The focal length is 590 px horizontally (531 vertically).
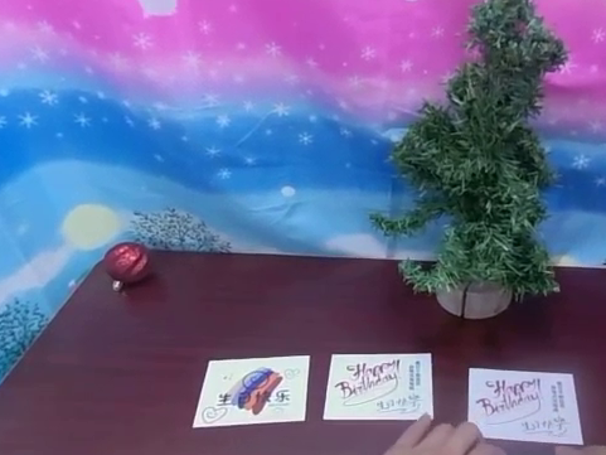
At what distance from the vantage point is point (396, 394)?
23.56 inches

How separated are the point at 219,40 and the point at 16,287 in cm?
38.0

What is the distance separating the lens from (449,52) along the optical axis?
1.964ft

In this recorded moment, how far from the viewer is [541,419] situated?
1.808ft

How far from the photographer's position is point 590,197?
2.227 ft

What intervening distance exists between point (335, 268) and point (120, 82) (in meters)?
0.35

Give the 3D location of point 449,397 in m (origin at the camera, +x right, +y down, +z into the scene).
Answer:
(0.150, 0.195, 0.590)

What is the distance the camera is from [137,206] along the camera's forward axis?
0.82 m

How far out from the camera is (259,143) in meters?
0.71

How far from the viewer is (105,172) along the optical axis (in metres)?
0.79

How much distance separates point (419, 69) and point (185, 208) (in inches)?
14.26

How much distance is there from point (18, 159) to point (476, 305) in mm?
542

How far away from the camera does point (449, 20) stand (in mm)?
581

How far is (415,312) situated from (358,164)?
211 mm

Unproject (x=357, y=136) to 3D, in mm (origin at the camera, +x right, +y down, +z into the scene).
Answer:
(64, -118, 693)

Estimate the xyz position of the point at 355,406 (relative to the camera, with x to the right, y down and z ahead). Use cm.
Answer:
(5.3, 20.2, 59.4)

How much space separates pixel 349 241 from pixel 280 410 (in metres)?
0.26

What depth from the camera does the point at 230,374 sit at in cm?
65.2
